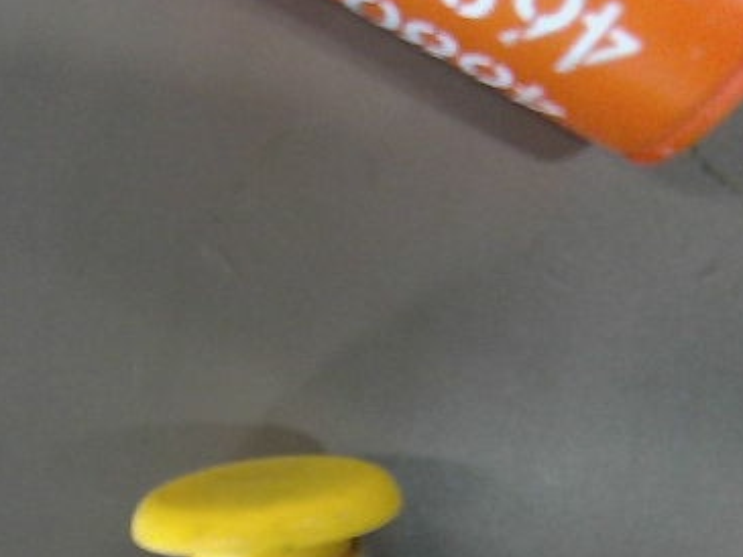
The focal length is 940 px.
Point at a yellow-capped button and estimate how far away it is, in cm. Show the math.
Position in the image: (261, 525)
Edge pixels: (143, 547), (401, 500)
Span in the image = sqrt((401 - 143)^2 + (547 - 500)^2) = 262 px
Real span ≈ 3.7 cm
Depth = focal length * real span / span in the image = 940 * 3.7 / 262 = 13.3 cm
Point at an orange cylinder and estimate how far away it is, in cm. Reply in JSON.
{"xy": [632, 37], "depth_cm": 11.8}
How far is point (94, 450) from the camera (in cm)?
15.4
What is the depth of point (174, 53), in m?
0.150
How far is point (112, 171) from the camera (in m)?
0.151
